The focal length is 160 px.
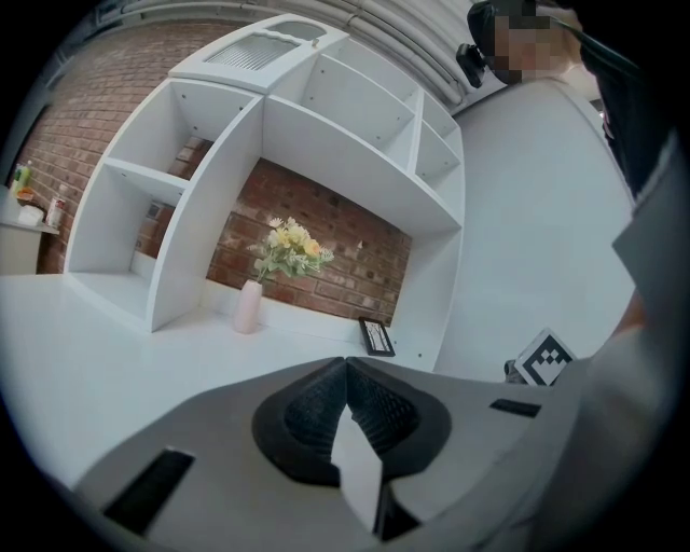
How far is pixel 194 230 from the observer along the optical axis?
0.238m

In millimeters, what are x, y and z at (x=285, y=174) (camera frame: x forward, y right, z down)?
(527, -217, -371)

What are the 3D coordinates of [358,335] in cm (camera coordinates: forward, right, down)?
(58.0, 5.4, 22.9)

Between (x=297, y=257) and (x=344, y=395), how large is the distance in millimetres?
302

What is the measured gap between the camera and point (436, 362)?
71.0 centimetres

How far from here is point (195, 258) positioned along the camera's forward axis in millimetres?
278

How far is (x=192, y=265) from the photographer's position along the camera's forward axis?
0.890 ft

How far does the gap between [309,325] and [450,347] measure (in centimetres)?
68.5

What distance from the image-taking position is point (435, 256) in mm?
566

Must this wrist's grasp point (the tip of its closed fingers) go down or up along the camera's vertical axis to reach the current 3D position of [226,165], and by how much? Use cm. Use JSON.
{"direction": "up", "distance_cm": 27.5}

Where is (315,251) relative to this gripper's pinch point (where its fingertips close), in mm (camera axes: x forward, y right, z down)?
(257, -73, -105)

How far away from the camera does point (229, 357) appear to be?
0.737ft

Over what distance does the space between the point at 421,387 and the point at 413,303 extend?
580mm

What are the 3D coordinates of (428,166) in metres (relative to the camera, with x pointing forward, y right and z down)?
(0.608, 0.383, -0.488)

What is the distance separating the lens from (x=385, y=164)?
1.159 feet

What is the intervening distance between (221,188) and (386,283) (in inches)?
27.36

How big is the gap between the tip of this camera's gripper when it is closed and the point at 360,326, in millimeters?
473

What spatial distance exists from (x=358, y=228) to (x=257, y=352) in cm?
57.1

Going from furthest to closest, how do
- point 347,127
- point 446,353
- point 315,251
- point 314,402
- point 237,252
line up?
point 446,353
point 347,127
point 237,252
point 315,251
point 314,402

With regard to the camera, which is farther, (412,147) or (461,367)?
(461,367)

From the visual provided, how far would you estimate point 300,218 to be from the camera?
56.2 cm

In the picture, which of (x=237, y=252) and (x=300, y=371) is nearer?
(x=300, y=371)

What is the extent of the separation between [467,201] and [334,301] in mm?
972

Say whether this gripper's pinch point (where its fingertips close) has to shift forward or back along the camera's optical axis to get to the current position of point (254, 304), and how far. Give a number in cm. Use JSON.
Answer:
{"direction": "forward", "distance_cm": 23.7}

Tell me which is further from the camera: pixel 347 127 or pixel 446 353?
pixel 446 353

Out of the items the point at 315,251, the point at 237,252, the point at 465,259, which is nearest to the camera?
the point at 315,251

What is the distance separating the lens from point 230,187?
1.040 feet
